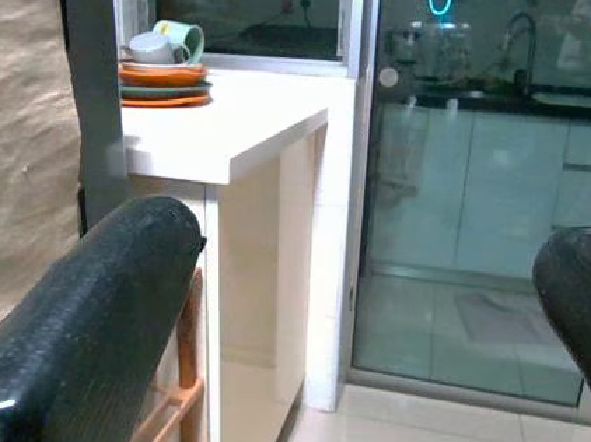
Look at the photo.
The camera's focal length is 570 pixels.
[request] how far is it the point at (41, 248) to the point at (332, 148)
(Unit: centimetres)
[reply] 70.2 centimetres
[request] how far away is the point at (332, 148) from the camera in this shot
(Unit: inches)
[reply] 43.5 inches
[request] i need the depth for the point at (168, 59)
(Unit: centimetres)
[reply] 99.0 centimetres
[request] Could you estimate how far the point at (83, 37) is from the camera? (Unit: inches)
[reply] 20.0 inches
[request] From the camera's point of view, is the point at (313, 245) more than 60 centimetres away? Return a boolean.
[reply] True
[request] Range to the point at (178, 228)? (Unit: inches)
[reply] 3.9 inches
